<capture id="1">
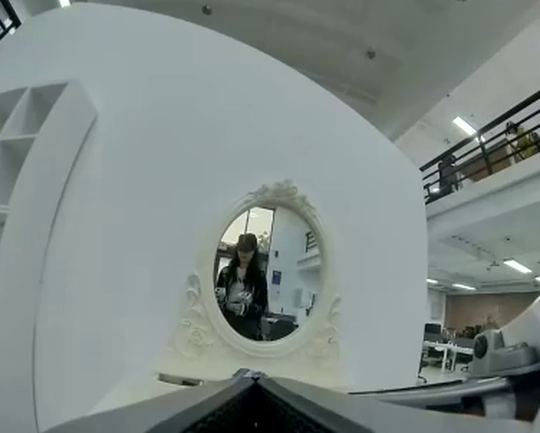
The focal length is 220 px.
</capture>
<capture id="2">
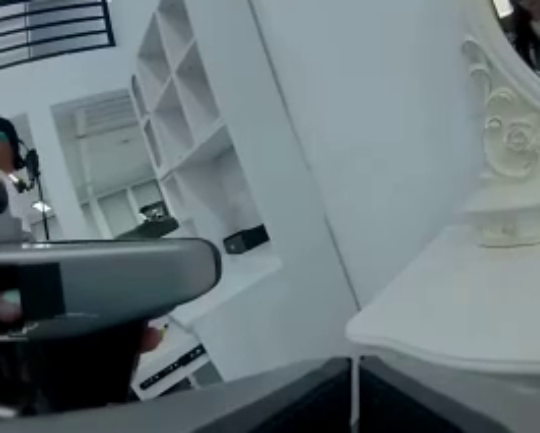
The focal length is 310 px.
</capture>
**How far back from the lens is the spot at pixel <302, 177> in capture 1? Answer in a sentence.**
I'd say 103.7 cm.

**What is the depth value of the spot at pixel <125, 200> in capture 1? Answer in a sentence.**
The camera is 83.1 cm from the spot at pixel <125, 200> in capture 1.

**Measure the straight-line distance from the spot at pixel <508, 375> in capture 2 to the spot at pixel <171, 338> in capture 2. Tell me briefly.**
About 89.5 cm.

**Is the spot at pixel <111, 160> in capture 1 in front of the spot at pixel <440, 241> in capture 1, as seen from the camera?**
Yes

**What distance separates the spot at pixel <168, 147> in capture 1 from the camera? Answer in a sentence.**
The spot at pixel <168, 147> in capture 1 sits about 95.8 cm away.

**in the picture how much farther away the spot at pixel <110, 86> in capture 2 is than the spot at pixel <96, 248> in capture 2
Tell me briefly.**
263.8 cm more distance.

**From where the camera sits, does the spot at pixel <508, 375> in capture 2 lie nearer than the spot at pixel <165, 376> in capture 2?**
Yes

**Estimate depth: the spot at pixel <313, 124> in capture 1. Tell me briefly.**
Close to 119.1 cm.

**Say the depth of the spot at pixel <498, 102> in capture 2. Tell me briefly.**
Depth: 47.2 cm.

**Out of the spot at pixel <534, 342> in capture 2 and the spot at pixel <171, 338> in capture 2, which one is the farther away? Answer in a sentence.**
The spot at pixel <171, 338> in capture 2 lies farther out.

